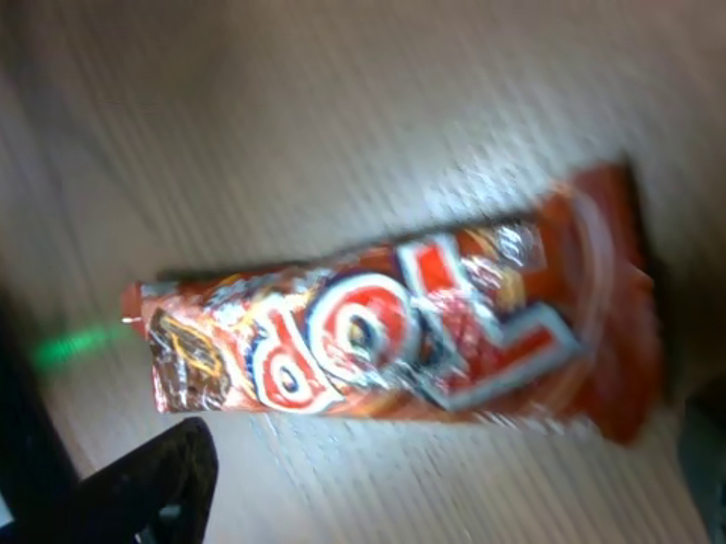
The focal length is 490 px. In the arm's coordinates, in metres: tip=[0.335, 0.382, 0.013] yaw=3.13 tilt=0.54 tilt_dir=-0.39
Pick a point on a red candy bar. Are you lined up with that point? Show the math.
Red candy bar: at (398, 340)
Going straight down, the gripper lands at: (458, 428)
Gap right in the image ≈ -0.013 m
Gap up in the image ≈ 0.018 m
Image right, in the arm's axes = (cos(yaw), sin(yaw)) = (cos(3.13), sin(3.13)) = (-1.000, 0.012)
Image up, in the arm's axes = (-sin(yaw), cos(yaw)) = (-0.012, -1.000)
Move = gap right * image right + gap up * image up = -0.013 * (-1.000, 0.012) + 0.018 * (-0.012, -1.000) = (0.013, -0.018) m
New position = tip + move = (0.335, 0.382) + (0.013, -0.018) = (0.348, 0.364) m
Length of the move = sqrt(0.013^2 + (-0.018)^2) = 0.022 m
Lined up (within 0.02 m)? 0.022 >= 0.02, so no
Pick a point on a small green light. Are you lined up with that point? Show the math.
Small green light: at (71, 348)
Going straight down, the gripper lands at: (458, 428)
Gap right in the image ≈ -0.221 m
Gap up in the image ≈ -0.037 m (measured parallel to the ground, though from here the point appears above the landing spot)
Image right, in the arm's axes = (cos(yaw), sin(yaw)) = (cos(3.13), sin(3.13)) = (-1.000, 0.012)
Image up, in the arm's axes = (-sin(yaw), cos(yaw)) = (-0.012, -1.000)
Move = gap right * image right + gap up * image up = -0.221 * (-1.000, 0.012) + (-0.037) * (-0.012, -1.000) = (0.221, 0.034) m
New position = tip + move = (0.335, 0.382) + (0.221, 0.034) = (0.556, 0.416) m
Length of the move = sqrt(0.221^2 + 0.034^2) = 0.224 m
Lined up (within 0.02 m)? 0.224 >= 0.02, so no
